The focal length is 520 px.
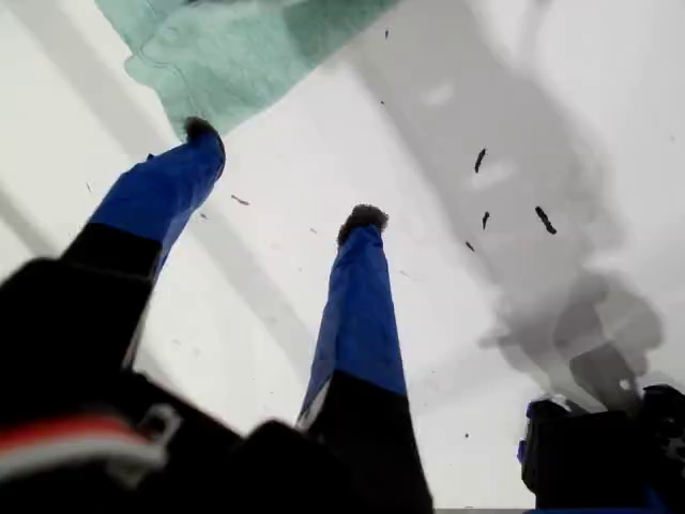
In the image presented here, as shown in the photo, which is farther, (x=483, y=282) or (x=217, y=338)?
(x=217, y=338)

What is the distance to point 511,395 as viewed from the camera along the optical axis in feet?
0.91

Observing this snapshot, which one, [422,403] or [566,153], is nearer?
[566,153]

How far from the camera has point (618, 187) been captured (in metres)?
0.20

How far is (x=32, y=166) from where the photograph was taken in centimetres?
32.9

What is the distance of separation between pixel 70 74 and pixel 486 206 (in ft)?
0.74

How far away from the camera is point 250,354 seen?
0.34 metres

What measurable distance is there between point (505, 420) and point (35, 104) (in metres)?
0.32

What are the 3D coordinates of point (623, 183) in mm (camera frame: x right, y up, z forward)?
(108, 28, 201)

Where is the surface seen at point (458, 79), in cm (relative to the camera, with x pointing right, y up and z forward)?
(4.7, 6.9, 20.5)

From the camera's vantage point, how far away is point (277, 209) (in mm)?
272

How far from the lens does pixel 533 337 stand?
0.25 m

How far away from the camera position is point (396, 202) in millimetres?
243

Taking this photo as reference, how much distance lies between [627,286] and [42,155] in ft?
1.07

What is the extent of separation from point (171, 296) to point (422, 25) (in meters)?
0.22

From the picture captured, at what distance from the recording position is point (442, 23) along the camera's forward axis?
198 millimetres

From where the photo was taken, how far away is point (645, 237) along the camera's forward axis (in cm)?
20.8

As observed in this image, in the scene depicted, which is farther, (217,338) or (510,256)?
(217,338)

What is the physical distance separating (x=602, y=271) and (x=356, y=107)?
0.408 feet

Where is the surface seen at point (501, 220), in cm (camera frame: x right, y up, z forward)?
(7.0, 1.6, 22.7)

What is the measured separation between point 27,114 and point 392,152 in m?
0.22
